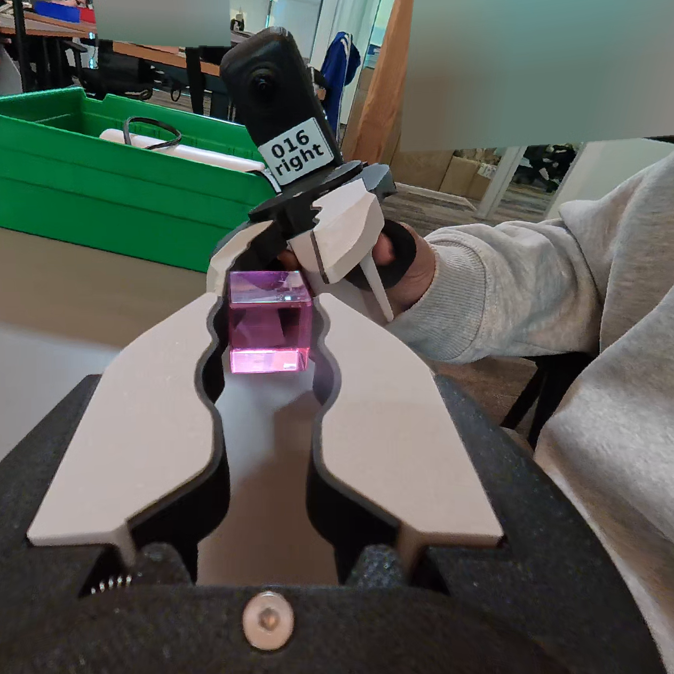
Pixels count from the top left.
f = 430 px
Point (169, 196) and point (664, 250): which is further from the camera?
point (169, 196)
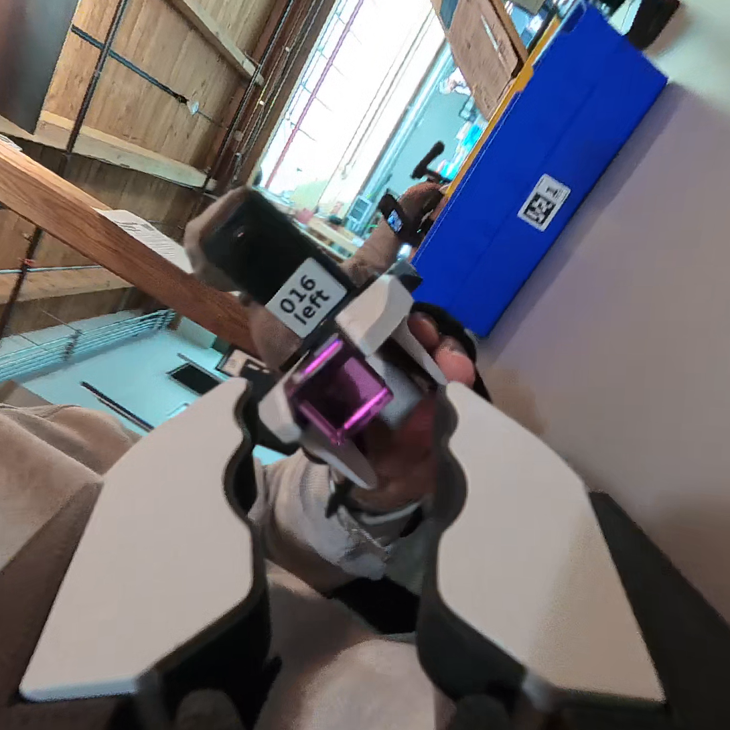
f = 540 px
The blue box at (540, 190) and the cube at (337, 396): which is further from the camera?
blue box
